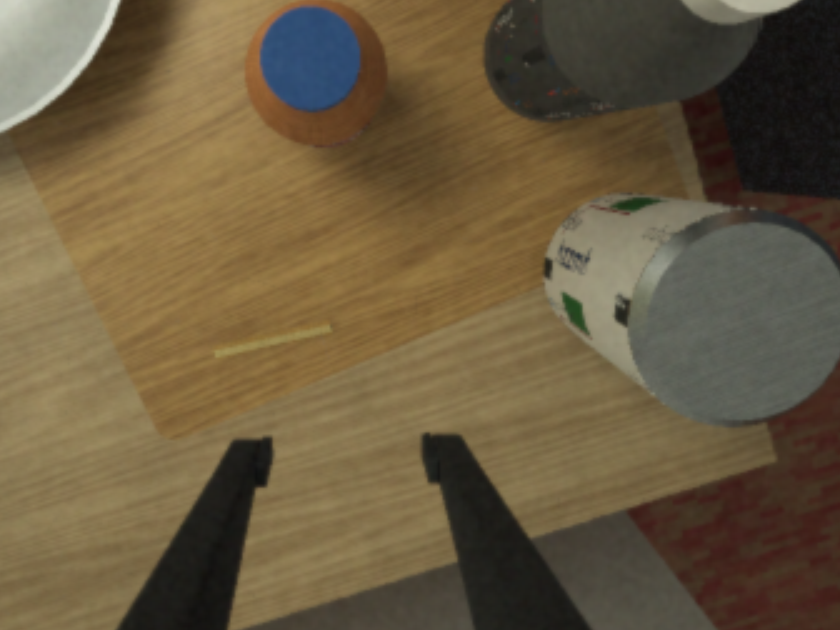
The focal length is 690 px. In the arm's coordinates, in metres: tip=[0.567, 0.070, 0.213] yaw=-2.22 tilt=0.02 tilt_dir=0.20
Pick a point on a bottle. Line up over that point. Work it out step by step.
Bottle: at (316, 73)
Going straight down, the gripper lands at: (348, 290)
Offset right in the image ~ -0.008 m
Offset up in the image ~ 0.090 m
Image right, in the arm's axes = (cos(yaw), sin(yaw)) = (cos(-2.22), sin(-2.22)) = (-0.605, -0.797)
Image up, in the arm's axes = (-sin(yaw), cos(yaw)) = (0.797, -0.605)
Move = offset right * image right + offset up * image up = -0.008 * (-0.605, -0.797) + 0.090 * (0.797, -0.605) = (0.077, -0.048) m
Target = tip + move = (0.567, 0.070) + (0.077, -0.048) = (0.644, 0.022) m
Length of the move = sqrt(0.077**2 + (-0.048)**2) = 0.091 m
Already lined up (within 0.02 m)? 0.091 >= 0.02, so no
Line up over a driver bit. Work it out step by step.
Driver bit: at (273, 338)
Going straight down, the gripper lands at: (348, 290)
Offset right in the image ~ -0.036 m
Offset up in the image ~ -0.021 m
Image right, in the arm's axes = (cos(yaw), sin(yaw)) = (cos(-2.22), sin(-2.22)) = (-0.605, -0.797)
Image up, in the arm's axes = (-sin(yaw), cos(yaw)) = (0.797, -0.605)
Move = offset right * image right + offset up * image up = -0.036 * (-0.605, -0.797) + (-0.021) * (0.797, -0.605) = (0.005, 0.041) m
Target = tip + move = (0.567, 0.070) + (0.005, 0.041) = (0.572, 0.111) m
Length of the move = sqrt(0.005**2 + 0.041**2) = 0.041 m
Already lined up (within 0.02 m)? 0.041 >= 0.02, so no
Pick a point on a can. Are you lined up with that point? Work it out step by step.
Can: at (703, 303)
Going straight down, the gripper lands at: (348, 290)
Offset right in the image ~ 0.116 m
Offset up in the image ~ 0.015 m
Image right, in the arm's axes = (cos(yaw), sin(yaw)) = (cos(-2.22), sin(-2.22)) = (-0.605, -0.797)
Image up, in the arm's axes = (-sin(yaw), cos(yaw)) = (0.797, -0.605)
Move = offset right * image right + offset up * image up = 0.116 * (-0.605, -0.797) + 0.015 * (0.797, -0.605) = (-0.058, -0.102) m
Target = tip + move = (0.567, 0.070) + (-0.058, -0.102) = (0.509, -0.032) m
Length of the move = sqrt((-0.058)**2 + (-0.102)**2) = 0.117 m
Lined up (within 0.02 m)? 0.117 >= 0.02, so no
